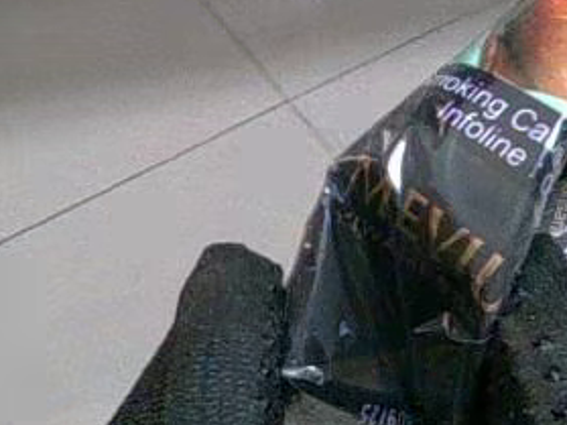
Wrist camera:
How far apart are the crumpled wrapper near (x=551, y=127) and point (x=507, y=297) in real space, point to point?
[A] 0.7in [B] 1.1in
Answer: A
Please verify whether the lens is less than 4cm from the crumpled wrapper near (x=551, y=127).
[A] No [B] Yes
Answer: A
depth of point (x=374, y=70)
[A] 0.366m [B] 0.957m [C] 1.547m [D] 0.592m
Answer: B
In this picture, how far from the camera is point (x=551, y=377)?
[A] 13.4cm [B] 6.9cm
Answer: B
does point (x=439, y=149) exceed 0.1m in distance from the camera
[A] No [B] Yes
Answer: A
